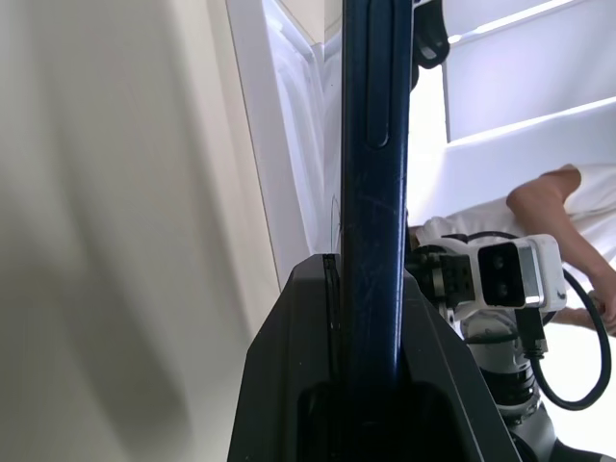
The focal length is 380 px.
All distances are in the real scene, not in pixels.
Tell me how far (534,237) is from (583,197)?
2.908 ft

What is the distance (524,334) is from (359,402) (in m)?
0.220

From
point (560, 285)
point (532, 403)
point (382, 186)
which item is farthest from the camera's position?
point (532, 403)

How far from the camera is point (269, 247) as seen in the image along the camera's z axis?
9.75 inches

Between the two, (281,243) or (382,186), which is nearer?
(382,186)

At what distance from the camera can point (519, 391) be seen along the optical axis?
0.322 m

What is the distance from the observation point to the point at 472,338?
315 mm

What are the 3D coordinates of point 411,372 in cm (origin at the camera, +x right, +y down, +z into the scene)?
(1.6, 2.2, 6.0)

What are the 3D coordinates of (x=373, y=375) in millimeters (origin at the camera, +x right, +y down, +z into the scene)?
(10, 22, 59)

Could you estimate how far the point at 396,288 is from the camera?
0.059 meters

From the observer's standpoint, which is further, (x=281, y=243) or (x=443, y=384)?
(x=281, y=243)

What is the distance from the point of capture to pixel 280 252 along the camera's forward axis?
0.247 m

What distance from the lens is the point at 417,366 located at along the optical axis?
61 millimetres

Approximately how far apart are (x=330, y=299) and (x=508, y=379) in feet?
1.044

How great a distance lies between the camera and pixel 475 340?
1.032 ft

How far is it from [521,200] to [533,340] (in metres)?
0.802

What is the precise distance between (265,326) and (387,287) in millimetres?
25

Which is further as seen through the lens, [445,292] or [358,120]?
[445,292]

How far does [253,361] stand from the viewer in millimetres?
64

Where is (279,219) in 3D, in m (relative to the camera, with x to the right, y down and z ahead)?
(-0.018, -0.008, 0.244)

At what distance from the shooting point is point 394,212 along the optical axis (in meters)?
0.058

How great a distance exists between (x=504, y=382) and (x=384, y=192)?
333 millimetres

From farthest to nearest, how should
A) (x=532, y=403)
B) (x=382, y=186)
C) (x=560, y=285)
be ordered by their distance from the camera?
(x=532, y=403)
(x=560, y=285)
(x=382, y=186)
